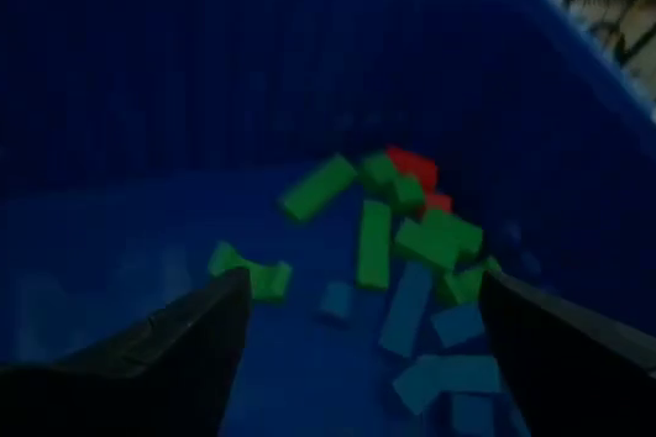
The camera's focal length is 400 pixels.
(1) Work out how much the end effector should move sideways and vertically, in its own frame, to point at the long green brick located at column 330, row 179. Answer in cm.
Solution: The sideways and vertical offset from the gripper's axis to the long green brick located at column 330, row 179 is 0.6 cm to the left and 5.1 cm down.
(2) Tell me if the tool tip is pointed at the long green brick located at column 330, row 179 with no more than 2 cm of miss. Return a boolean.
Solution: False
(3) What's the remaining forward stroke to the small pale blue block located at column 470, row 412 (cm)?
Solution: Close to 13.8 cm.
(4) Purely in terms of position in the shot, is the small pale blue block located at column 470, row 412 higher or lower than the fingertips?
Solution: The small pale blue block located at column 470, row 412 is lower in the shot.
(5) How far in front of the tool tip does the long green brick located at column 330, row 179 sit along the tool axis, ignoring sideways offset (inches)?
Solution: The long green brick located at column 330, row 179 is 11.5 in ahead.
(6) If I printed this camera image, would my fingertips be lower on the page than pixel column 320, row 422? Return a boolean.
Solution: False.
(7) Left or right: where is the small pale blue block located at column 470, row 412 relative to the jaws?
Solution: Pretty sure it's right.
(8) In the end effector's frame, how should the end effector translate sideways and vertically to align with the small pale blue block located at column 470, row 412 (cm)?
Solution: The sideways and vertical offset from the gripper's axis to the small pale blue block located at column 470, row 412 is 10.0 cm to the right and 19.3 cm down.
